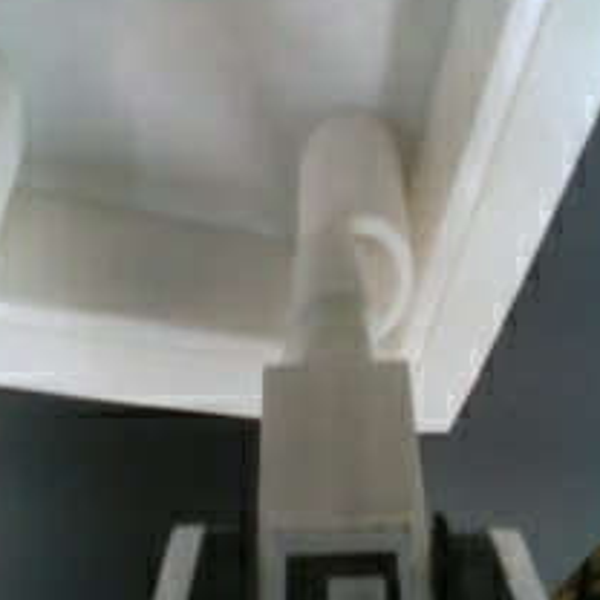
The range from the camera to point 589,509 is 10.2 inches.
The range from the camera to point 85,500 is 10.0 inches.
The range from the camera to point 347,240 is 4.3 inches.
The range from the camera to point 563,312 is 7.1 inches.
